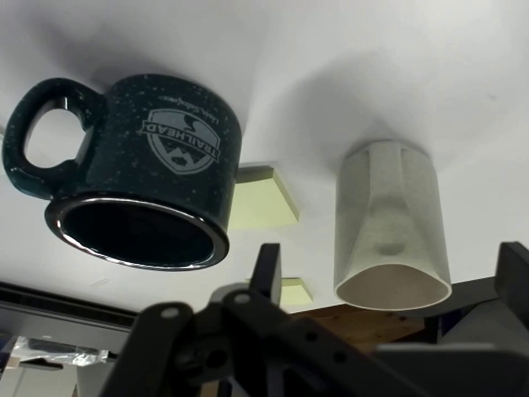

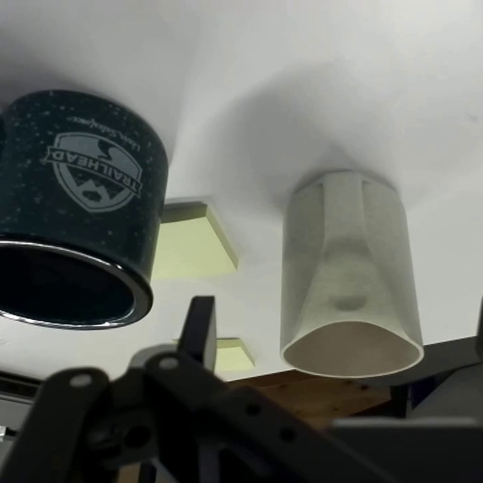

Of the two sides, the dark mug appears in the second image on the left.
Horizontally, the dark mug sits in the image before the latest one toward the left.
